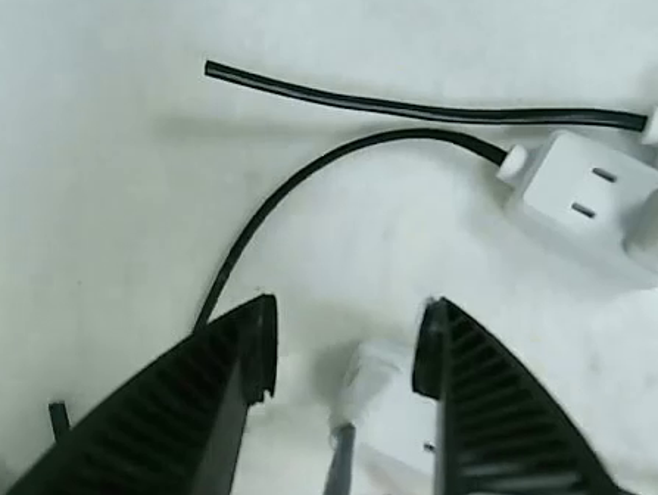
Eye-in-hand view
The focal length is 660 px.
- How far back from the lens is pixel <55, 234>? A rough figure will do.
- 22 centimeters
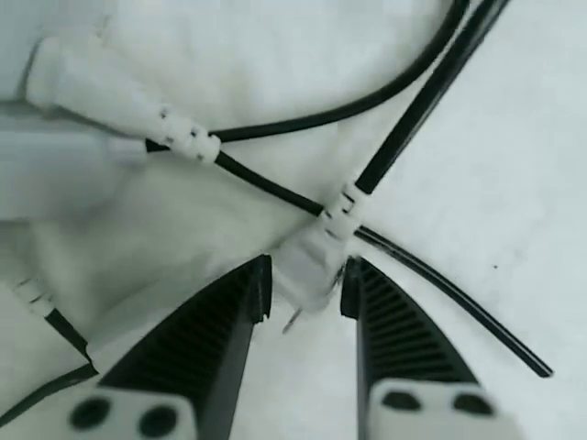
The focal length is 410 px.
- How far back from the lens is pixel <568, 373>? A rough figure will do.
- 15 centimeters
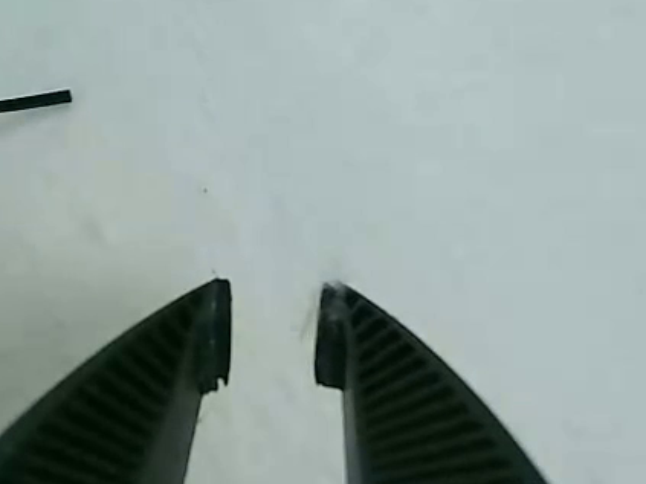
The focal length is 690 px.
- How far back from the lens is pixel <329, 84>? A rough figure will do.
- 22 centimeters
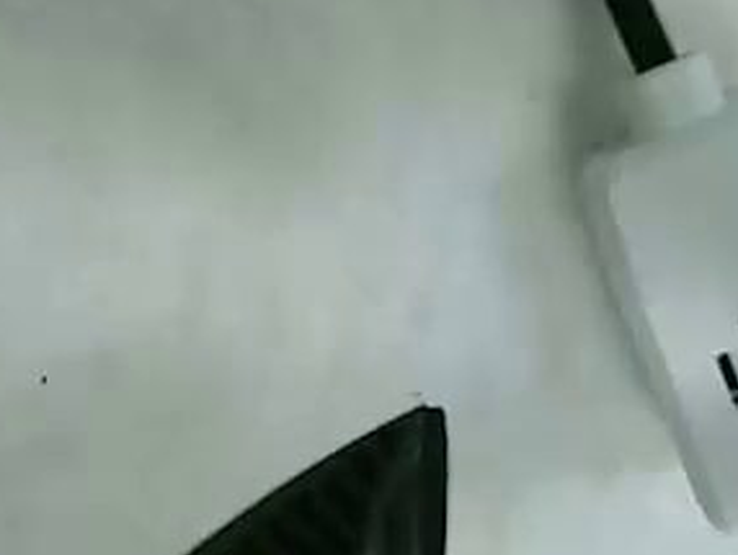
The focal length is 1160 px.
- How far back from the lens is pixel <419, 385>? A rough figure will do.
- 16 centimeters
